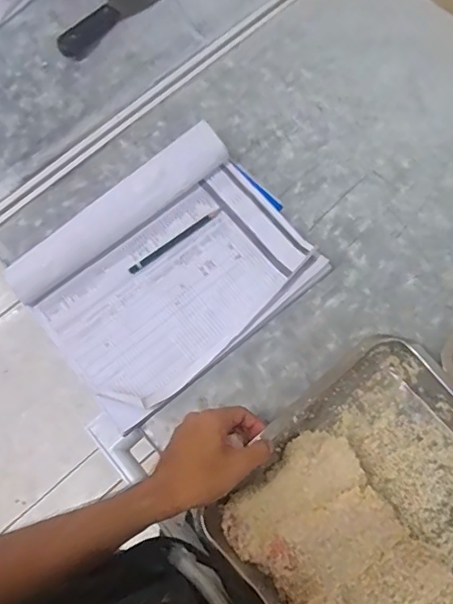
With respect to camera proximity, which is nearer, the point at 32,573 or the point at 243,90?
the point at 32,573

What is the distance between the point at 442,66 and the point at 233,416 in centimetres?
55.6

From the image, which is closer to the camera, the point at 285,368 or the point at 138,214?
the point at 285,368

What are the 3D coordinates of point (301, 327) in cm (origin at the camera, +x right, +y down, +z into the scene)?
(8.6, 3.0, 59.4)

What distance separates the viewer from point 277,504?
50.4 cm

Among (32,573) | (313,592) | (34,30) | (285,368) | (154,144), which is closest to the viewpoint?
(32,573)

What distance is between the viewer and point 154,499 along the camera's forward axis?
41.9cm

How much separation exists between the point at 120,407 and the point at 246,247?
23.0cm

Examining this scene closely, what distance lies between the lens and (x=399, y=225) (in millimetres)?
622

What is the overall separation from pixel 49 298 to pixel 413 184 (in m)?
0.456

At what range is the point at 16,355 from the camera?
1494 millimetres

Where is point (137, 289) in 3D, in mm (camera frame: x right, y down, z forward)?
(-103, -14, 619)

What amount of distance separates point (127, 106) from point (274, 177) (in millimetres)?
227

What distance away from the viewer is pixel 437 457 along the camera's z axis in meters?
0.519

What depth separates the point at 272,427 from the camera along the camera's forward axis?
0.509 meters

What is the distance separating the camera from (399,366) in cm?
54.8

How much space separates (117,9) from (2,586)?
74.9cm

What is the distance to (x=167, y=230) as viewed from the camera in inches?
25.07

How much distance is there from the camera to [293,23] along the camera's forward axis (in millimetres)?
736

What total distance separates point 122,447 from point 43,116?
454 mm

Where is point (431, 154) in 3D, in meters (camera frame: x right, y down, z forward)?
(0.258, -0.185, 0.656)

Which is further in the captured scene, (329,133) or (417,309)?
(329,133)

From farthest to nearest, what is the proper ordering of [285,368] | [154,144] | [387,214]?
[154,144]
[387,214]
[285,368]
